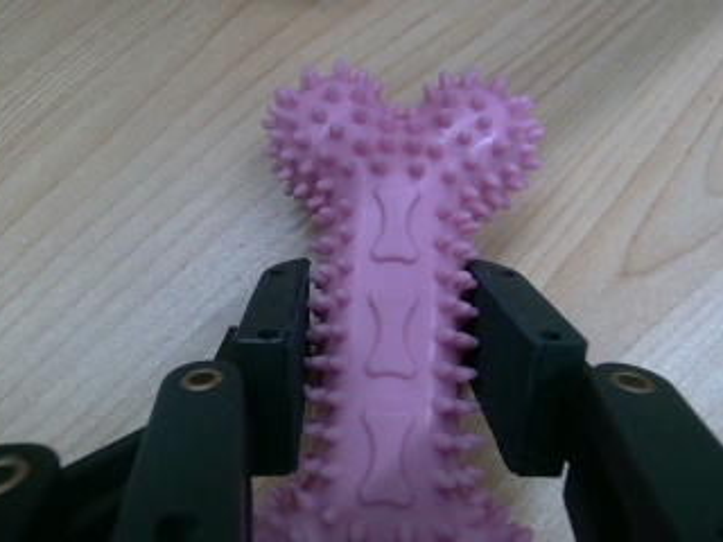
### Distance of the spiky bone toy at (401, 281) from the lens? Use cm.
It's 8.3 cm away.

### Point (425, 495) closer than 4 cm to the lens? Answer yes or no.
No.

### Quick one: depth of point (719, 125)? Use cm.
Close to 12.9 cm.

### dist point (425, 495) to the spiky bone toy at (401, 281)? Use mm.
Roughly 33 mm.

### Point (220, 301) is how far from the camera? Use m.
It's 0.119 m away.

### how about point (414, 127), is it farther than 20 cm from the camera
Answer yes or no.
No.

